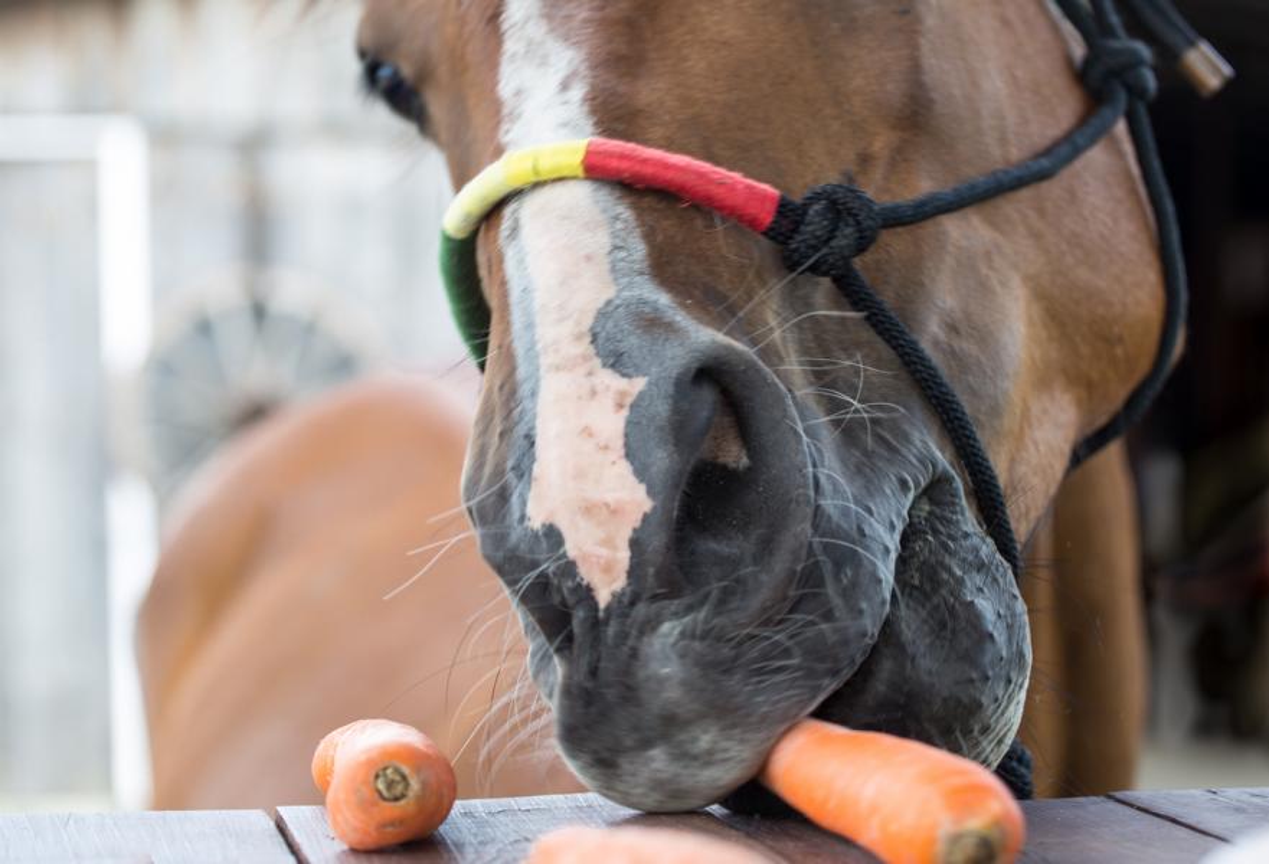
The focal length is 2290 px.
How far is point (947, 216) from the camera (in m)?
0.87
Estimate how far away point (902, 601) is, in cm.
74.8
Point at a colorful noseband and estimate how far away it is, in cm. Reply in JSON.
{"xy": [576, 167], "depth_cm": 77.9}
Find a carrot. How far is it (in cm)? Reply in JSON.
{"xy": [382, 784], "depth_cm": 72.4}
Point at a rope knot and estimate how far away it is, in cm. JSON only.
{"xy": [830, 229], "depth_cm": 81.0}
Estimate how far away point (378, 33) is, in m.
0.99
